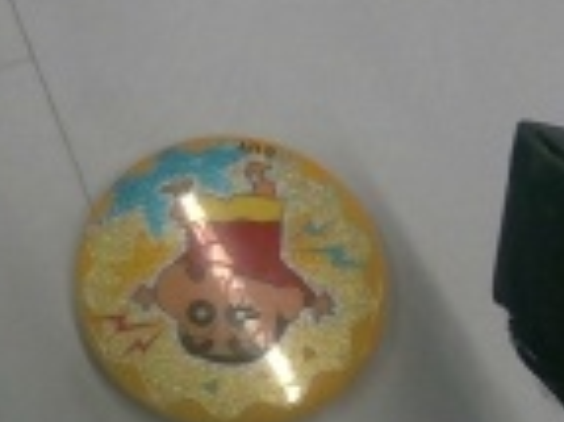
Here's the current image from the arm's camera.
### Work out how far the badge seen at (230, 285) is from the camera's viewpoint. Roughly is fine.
Approximately 120 millimetres

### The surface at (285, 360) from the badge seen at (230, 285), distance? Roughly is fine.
Approximately 12 millimetres

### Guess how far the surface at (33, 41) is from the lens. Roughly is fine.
Approximately 139 millimetres

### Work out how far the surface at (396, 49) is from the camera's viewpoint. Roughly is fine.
Approximately 144 millimetres

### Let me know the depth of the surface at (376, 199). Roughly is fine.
Approximately 134 millimetres

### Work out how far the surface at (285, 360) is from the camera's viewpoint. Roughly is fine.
Approximately 117 millimetres

